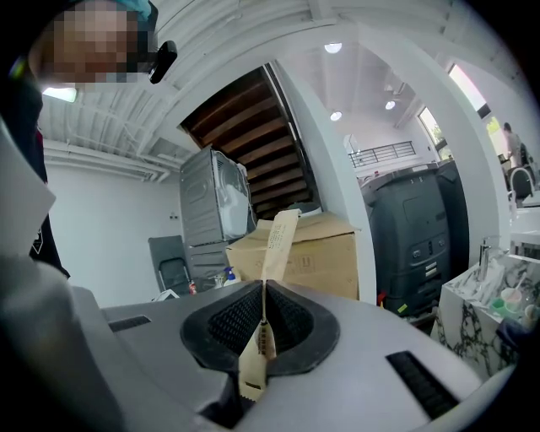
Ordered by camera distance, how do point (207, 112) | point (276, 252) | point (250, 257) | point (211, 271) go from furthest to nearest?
point (207, 112), point (211, 271), point (250, 257), point (276, 252)

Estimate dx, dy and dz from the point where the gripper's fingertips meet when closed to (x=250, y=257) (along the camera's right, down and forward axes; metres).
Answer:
(-0.066, 0.112, 0.387)

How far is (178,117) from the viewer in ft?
3.574

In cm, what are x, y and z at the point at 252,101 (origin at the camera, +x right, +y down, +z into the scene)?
(-18.9, -137.9, 122.0)

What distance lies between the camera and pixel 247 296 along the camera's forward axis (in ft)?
0.278

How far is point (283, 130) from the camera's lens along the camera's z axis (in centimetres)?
147.6

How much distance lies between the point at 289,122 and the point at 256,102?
0.477 meters

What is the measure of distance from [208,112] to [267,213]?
6.533ft

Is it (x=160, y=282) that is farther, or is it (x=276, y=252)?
(x=160, y=282)

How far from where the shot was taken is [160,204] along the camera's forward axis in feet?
6.642

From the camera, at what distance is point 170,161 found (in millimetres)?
1699

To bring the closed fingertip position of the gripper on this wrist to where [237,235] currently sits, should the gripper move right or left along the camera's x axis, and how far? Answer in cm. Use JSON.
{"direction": "left", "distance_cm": 24.3}

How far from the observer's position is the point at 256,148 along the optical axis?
5.700 feet

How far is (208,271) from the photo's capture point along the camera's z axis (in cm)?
95.4

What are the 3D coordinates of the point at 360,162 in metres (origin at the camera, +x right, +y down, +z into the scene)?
(3.750, -2.208, 4.309)

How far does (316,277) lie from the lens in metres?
0.401

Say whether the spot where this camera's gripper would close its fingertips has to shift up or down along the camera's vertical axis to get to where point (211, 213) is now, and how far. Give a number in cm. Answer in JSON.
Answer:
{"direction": "up", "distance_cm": 7.4}

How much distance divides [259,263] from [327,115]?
87.7 cm

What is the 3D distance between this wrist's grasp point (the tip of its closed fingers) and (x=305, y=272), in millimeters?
364

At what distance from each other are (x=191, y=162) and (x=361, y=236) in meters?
1.420

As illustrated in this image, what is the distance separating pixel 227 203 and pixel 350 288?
97.9 cm

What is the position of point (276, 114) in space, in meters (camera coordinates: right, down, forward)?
(0.098, -1.275, 1.340)

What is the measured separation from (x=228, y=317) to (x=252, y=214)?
1.229 metres

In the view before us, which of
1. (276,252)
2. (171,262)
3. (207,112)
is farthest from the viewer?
(171,262)

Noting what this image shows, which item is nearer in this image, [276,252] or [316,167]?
[276,252]

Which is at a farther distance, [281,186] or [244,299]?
[281,186]

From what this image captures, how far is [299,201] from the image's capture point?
2373mm
